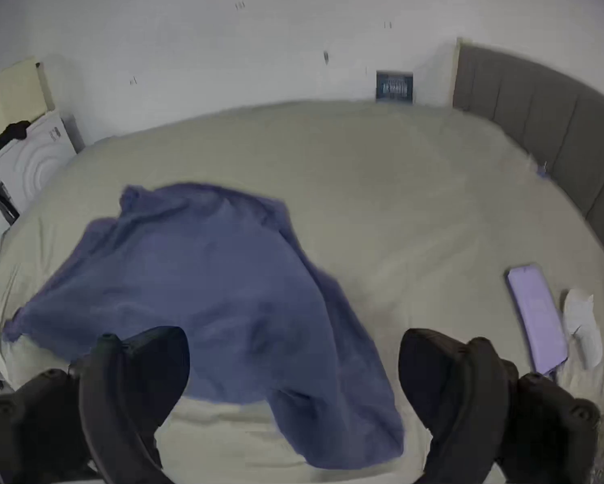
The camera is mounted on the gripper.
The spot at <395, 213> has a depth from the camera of 34.3 centimeters.
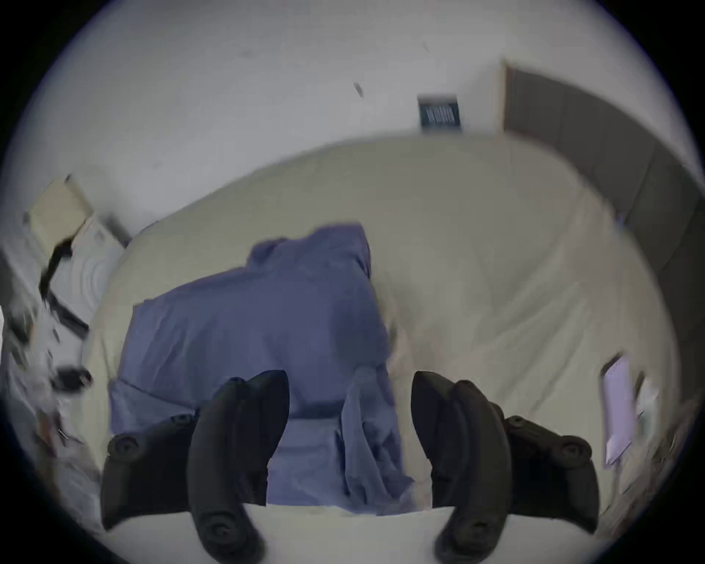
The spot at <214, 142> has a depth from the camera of 61.7 centimeters.
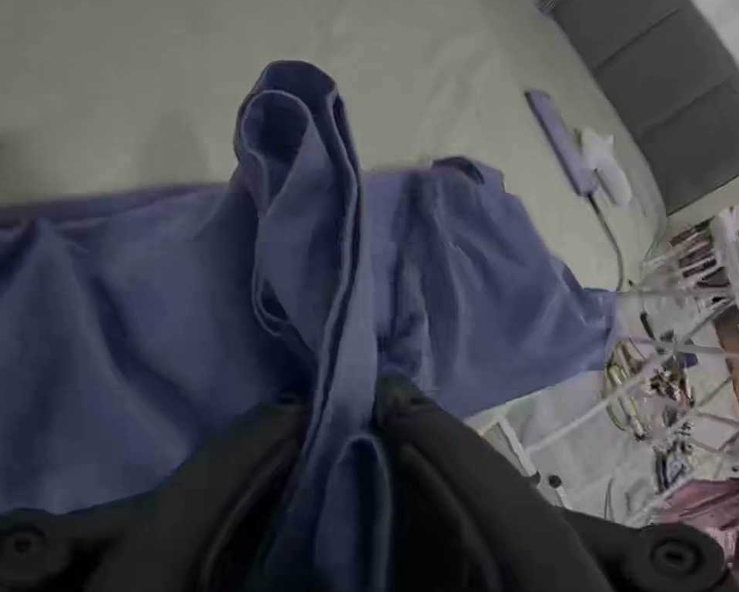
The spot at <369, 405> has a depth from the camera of 10.2 centimeters.
